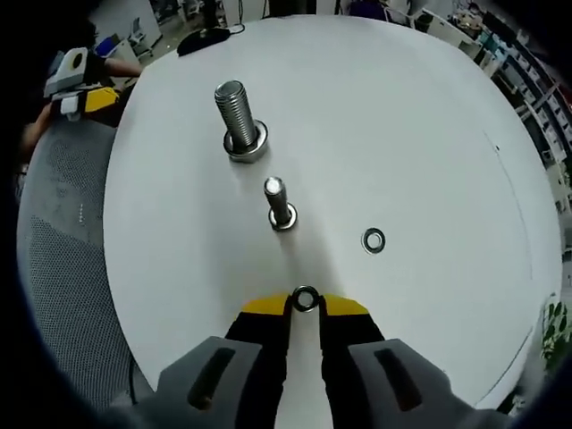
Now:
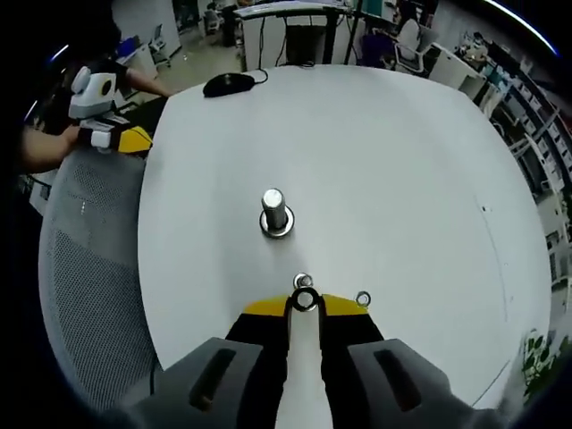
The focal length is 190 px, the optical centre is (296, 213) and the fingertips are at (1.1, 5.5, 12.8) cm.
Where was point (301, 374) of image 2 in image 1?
[302, 372]
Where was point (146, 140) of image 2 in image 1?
[112, 95]
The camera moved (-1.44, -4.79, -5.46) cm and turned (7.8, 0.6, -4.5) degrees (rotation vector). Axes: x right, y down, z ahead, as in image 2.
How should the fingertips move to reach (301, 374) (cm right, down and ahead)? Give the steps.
In image 1: (302, 372)
Lens distortion: too large to triangulate
Depth: about 14.6 cm
Right of the camera: about 0.5 cm
Down from the camera: about 16.9 cm
Offset = (right, down, depth) - fingertips = (0.5, 16.9, 14.6) - (1.1, 5.5, 12.8) = (-0.6, 11.4, 1.8) cm
If I closed now, would that point be between the fingertips? no
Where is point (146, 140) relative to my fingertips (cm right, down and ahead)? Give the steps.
In image 1: (112, 95)
Lens distortion: too large to triangulate
Depth: about 17.3 cm
Right of the camera: about -19.5 cm
Down from the camera: about -9.5 cm
Offset = (right, down, depth) - fingertips = (-19.5, -9.5, 17.3) - (1.1, 5.5, 12.8) = (-20.6, -15.0, 4.5) cm
If I closed now, would that point be between the fingertips? no
